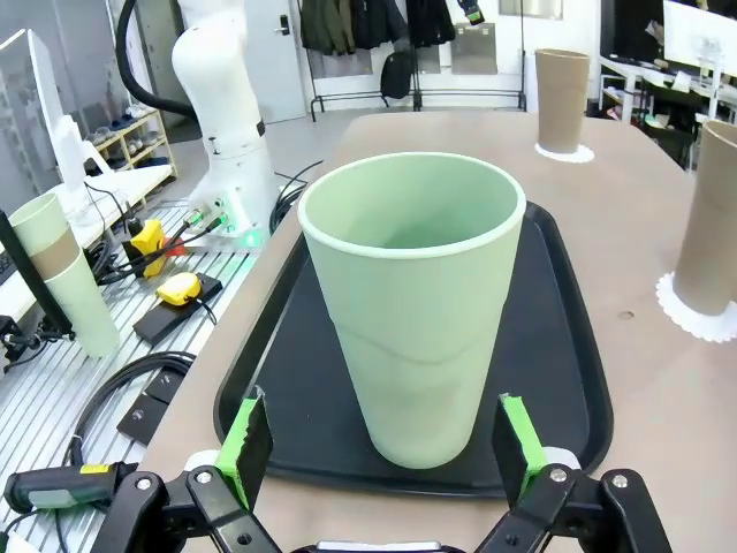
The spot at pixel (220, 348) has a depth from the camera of 33.1 centimetres.
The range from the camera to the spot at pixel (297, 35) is 349.9 centimetres.
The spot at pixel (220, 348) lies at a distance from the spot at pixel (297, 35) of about 408.2 centimetres.
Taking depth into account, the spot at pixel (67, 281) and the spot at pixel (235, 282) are 27.2 centimetres apart.
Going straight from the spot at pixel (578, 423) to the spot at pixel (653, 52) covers 365.3 centimetres.
